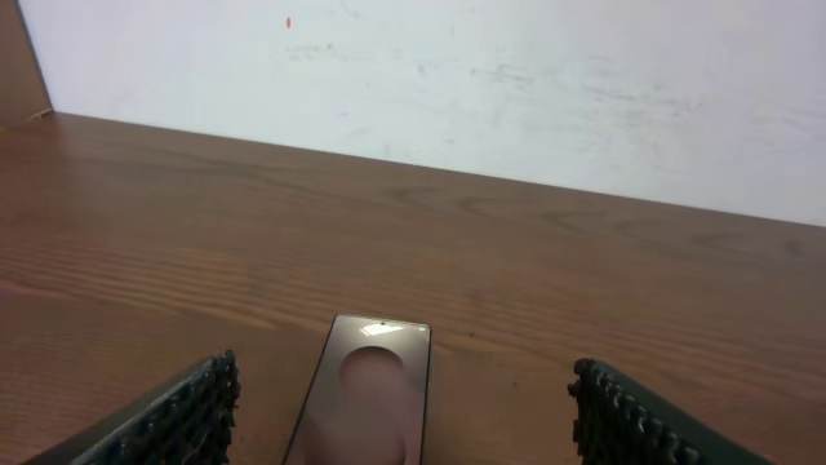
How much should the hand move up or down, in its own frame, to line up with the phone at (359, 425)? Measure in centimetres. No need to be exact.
15 centimetres down.

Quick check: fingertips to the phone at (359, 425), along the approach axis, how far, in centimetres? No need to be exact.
11 centimetres.

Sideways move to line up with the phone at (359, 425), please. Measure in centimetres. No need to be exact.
3 centimetres to the left.

